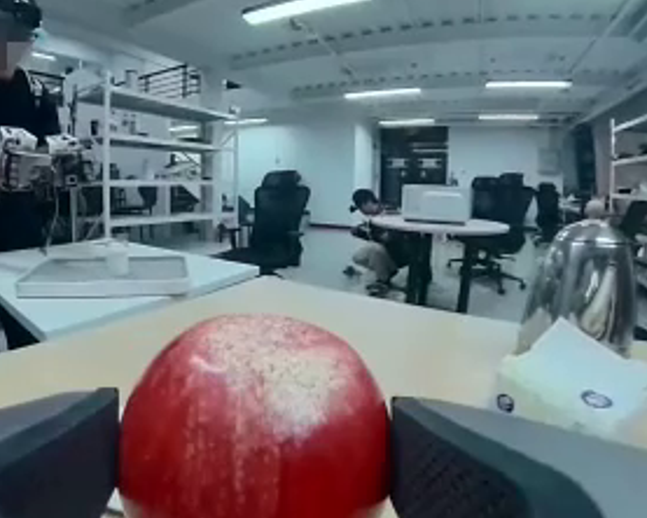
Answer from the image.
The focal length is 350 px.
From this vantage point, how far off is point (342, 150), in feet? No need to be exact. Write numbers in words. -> Eighteen feet.
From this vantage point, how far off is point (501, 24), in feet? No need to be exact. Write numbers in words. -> Eleven feet.
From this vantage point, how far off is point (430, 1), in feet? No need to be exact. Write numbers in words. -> Ten feet.
